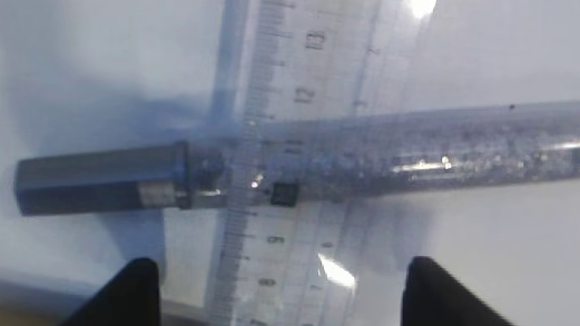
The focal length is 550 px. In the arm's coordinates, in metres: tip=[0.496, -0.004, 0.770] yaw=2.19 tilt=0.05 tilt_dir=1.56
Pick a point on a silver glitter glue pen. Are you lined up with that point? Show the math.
Silver glitter glue pen: at (393, 163)
Going straight down, the gripper lands at: (280, 285)
Error right in the picture ≈ 0.022 m
Error up in the picture ≈ 0.032 m
Picture right, in the arm's axes = (cos(yaw), sin(yaw)) = (cos(2.19), sin(2.19)) = (-0.580, 0.814)
Picture up, in the arm's axes = (-sin(yaw), cos(yaw)) = (-0.814, -0.580)
Move = error right × picture right + error up × picture up = 0.022 × (-0.580, 0.814) + 0.032 × (-0.814, -0.580) = (-0.039, -0.001) m
Target = tip + move = (0.496, -0.004) + (-0.039, -0.001) = (0.457, -0.005) m
Distance to move = √((-0.039)² + (-0.001)²) = 0.039 m
Lined up (within 0.02 m)? 0.039 ≥ 0.02, so no
